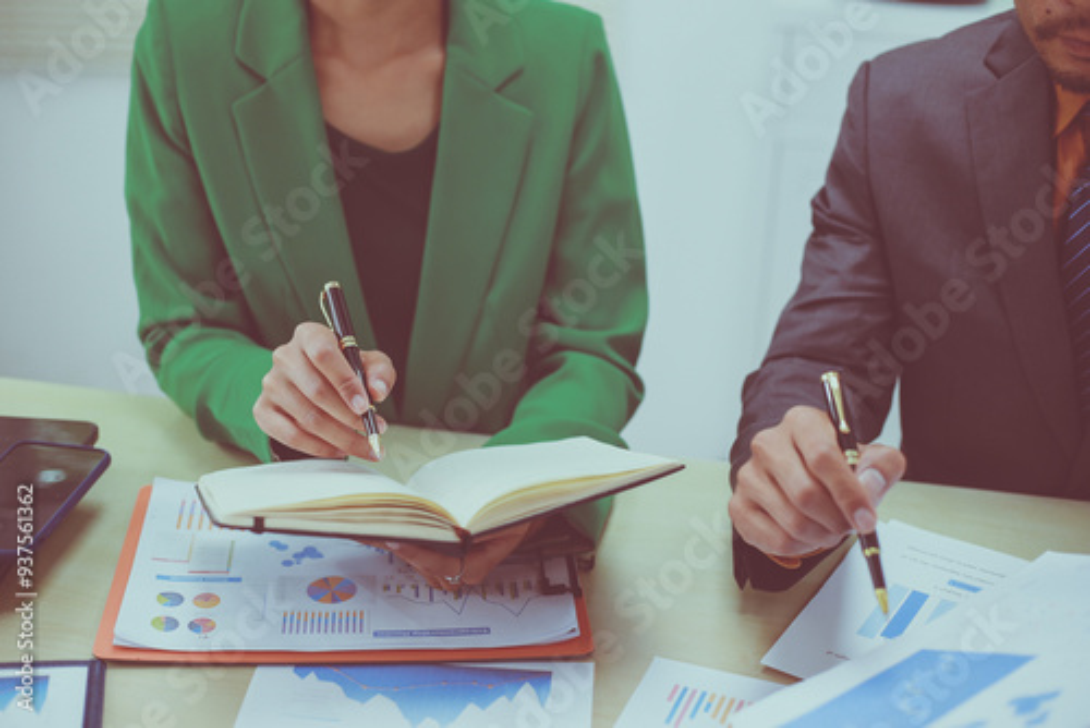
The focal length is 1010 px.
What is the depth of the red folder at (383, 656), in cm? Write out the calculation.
Endpoints: (111, 574), (585, 596)
True size ≈ 37.4 cm
Size in the image = √((585 − 111)² + (596 − 574)²) = 475 px
Depth = focal length × true size / size in the image = 1010 × 37.4 / 475 = 79.5 cm
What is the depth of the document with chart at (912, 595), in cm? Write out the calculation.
Endpoints: (762, 665), (973, 544)
True size ≈ 21.5 cm
Size in the image = √((973 − 762)² + (665 − 544)²) = 243 px
Depth = focal length × true size / size in the image = 1010 × 21.5 / 243 = 89.4 cm
